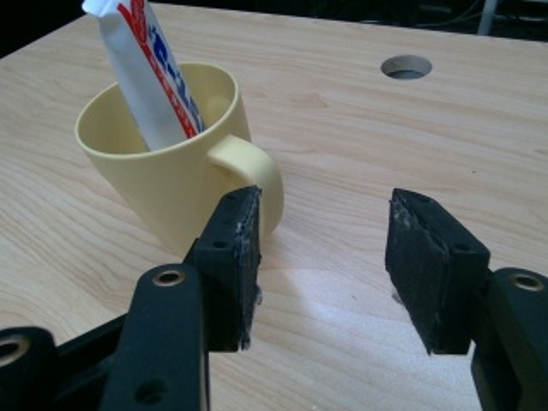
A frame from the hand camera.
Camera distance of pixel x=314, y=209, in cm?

around 26.2 centimeters

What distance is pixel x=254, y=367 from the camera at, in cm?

around 19.7 centimeters

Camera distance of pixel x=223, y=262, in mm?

around 74 millimeters

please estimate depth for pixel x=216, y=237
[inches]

around 3.1 inches

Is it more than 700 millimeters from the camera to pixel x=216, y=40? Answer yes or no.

no

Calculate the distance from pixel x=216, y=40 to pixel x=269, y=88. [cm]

around 15.4 centimeters

